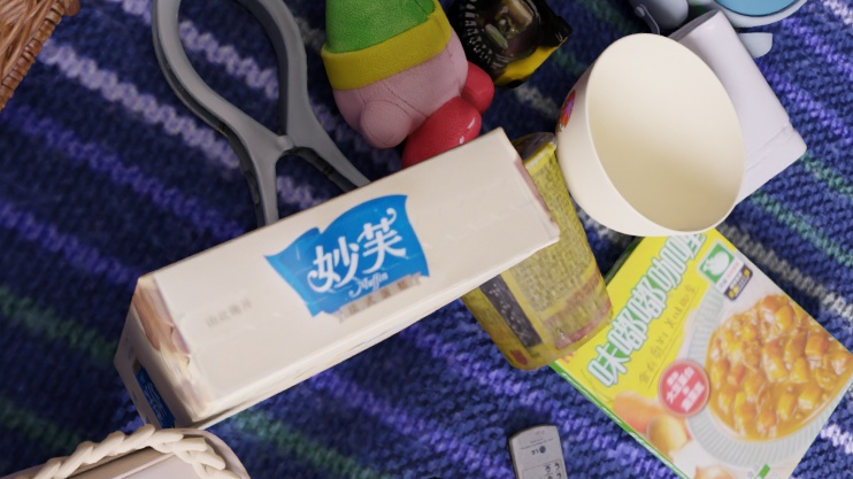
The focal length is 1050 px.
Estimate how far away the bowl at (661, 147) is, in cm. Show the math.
Endpoints: (650, 34), (650, 236)
True span ≈ 11.9 cm
Apparent span = 236 − 34 = 202 px
Depth = focal length × true span / apparent span = 1050 × 11.9 / 202 = 61.9 cm
